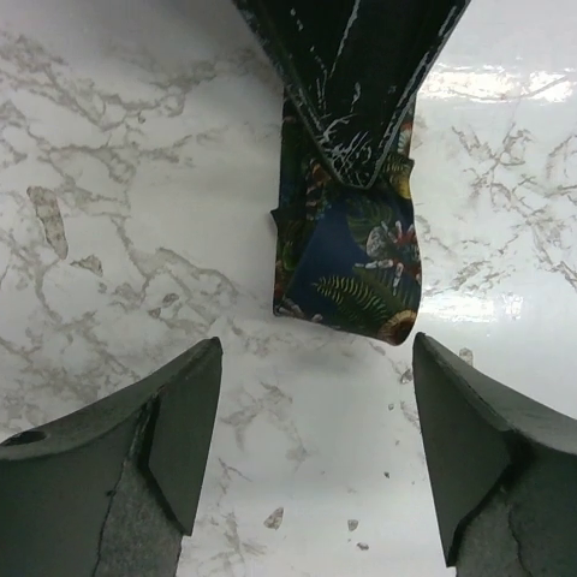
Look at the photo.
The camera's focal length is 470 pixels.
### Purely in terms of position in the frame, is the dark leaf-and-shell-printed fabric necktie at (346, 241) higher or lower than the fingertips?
higher

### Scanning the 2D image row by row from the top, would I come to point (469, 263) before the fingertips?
yes

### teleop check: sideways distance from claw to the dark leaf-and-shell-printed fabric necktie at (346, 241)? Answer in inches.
0.4in right

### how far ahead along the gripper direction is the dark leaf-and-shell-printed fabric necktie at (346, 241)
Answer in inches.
0.7in

